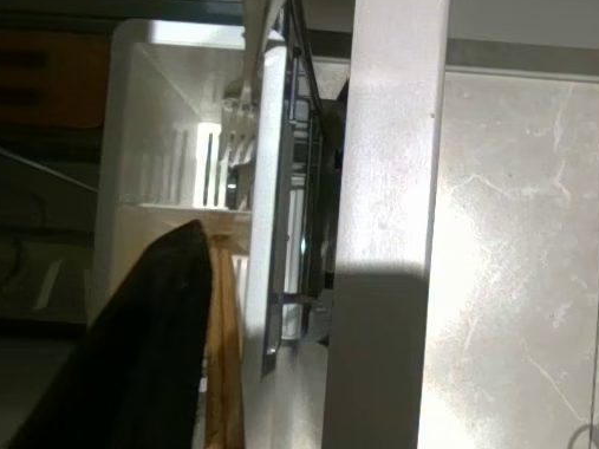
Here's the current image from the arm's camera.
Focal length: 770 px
Could you estimate how far the point at 69,110 is from the camera?
A: 130.2 centimeters B: 19.0 centimeters C: 36.1 centimeters D: 68.6 centimeters
-> C
If you measured from the camera, would the point at 447,256 or the point at 365,71 be closer?
A: the point at 447,256 B: the point at 365,71
-> B
At what distance from the camera does the point at 382,420 appear?
A: 7.2 centimeters B: 14.7 centimeters C: 3.5 centimeters D: 30.2 centimeters
-> B
Could you figure out which of the point at 384,220 and the point at 598,177 is farther away?
A: the point at 598,177 B: the point at 384,220
-> A
